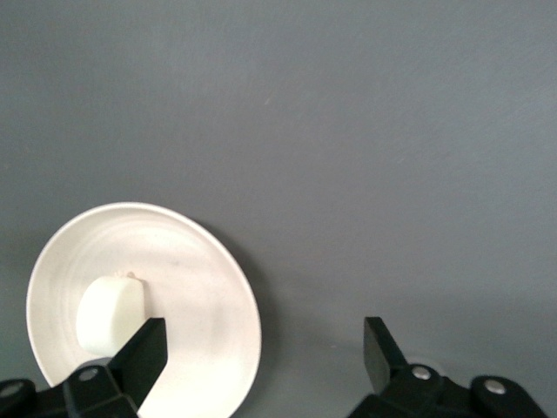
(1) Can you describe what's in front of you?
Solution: I see a plain grey surface with a pale round dish on the left, and a smooth white object resting in it. Black gripper fingers reach in from the bottom edge, one of them overlapping the dish. The rest of the surface looks empty.
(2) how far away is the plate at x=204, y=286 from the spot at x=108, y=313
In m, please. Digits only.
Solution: 0.073
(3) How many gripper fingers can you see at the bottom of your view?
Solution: Two gripper fingers.
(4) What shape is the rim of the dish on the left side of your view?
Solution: The rim is round.
